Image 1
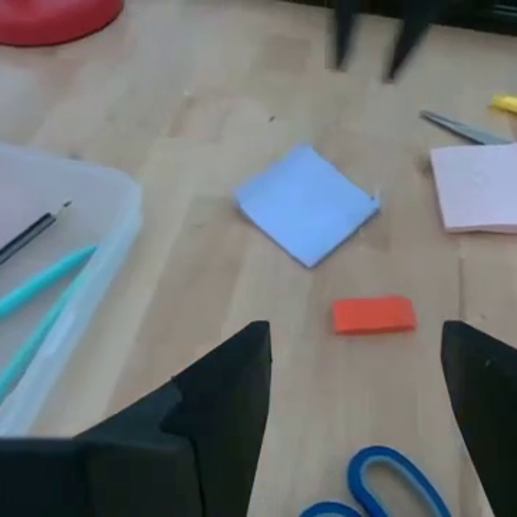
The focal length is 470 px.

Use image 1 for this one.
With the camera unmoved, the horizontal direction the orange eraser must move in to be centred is left.
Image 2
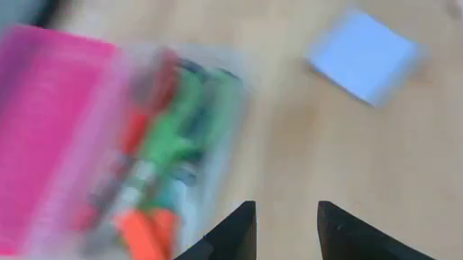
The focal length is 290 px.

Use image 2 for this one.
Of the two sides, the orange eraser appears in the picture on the left.
